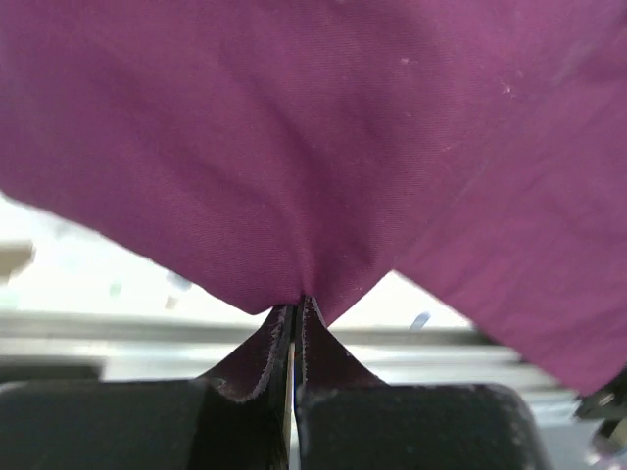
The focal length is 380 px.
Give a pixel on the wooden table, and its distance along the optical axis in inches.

I can't tell, because I don't see any wooden table.

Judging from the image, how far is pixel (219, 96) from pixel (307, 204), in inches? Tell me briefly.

The distance of pixel (219, 96) from pixel (307, 204) is about 2.3 inches.

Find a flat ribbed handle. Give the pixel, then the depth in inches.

I can't see the flat ribbed handle here.

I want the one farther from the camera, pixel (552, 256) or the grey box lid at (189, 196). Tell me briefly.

I don't see any grey box lid in this image.

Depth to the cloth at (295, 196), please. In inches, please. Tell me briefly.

The cloth at (295, 196) appears at a camera distance of 6.9 inches.

